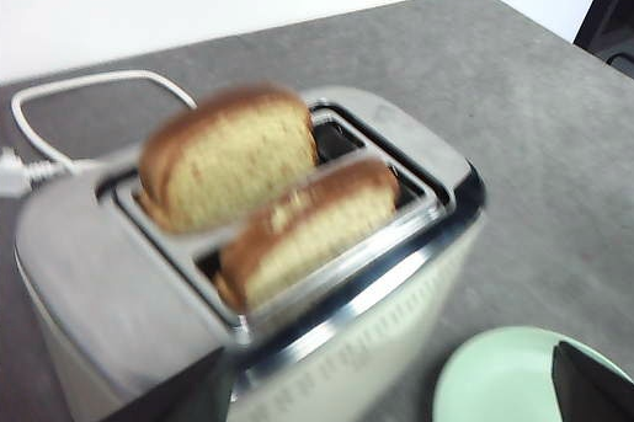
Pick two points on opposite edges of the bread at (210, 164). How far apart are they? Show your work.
Actual size ≈ 10.2 cm
Opposite edges: (140, 200), (309, 115)
Size in pixels = √((309 - 140)² + (200 - 115)²) = 189 px
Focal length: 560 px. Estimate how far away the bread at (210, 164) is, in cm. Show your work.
Depth = focal length · actual size / size in pixels = 560 · 10.2 / 189 = 30.2 cm
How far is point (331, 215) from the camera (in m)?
0.267
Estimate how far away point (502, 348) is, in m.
0.487
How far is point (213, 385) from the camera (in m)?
0.112
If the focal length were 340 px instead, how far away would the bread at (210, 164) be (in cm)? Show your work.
Depth = focal length · actual size / size in pixels = 340 · 10.2 / 189 = 18.3 cm
